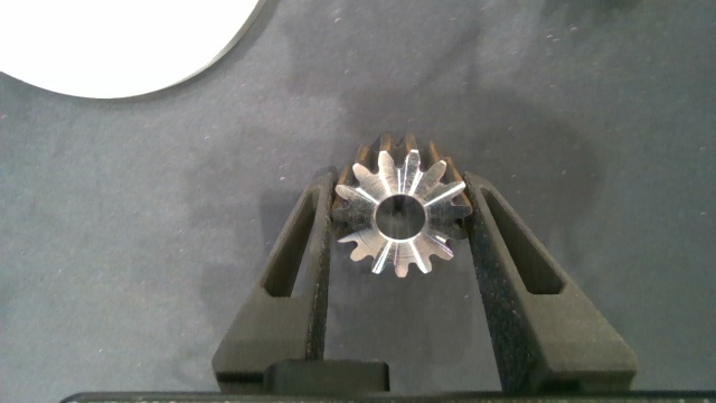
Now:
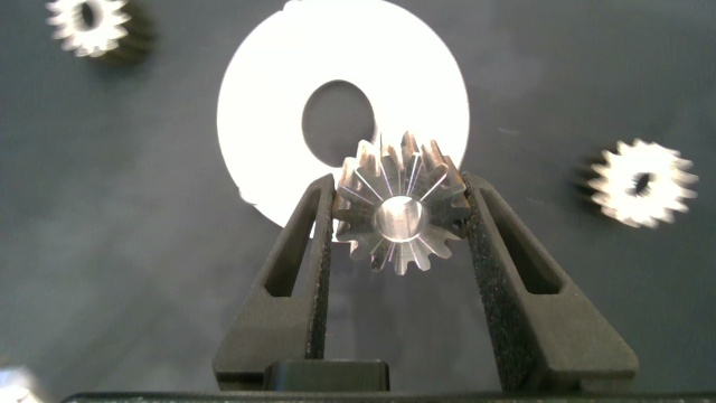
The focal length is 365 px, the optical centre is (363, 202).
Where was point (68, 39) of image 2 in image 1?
out of view
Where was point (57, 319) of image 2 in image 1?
out of view
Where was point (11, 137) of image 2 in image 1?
out of view
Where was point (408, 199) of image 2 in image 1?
moved
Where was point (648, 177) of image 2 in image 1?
out of view
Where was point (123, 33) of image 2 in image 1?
out of view
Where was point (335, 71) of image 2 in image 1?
out of view
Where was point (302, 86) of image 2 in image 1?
out of view
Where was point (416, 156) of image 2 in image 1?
moved
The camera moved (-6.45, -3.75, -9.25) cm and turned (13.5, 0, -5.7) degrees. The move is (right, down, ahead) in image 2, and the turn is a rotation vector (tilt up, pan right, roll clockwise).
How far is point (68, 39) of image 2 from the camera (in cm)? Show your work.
In image 1: out of view, so can't triangulate
Depth ≈ 20.1 cm
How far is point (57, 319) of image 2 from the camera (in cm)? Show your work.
In image 1: out of view, so can't triangulate
Depth ≈ 25.8 cm
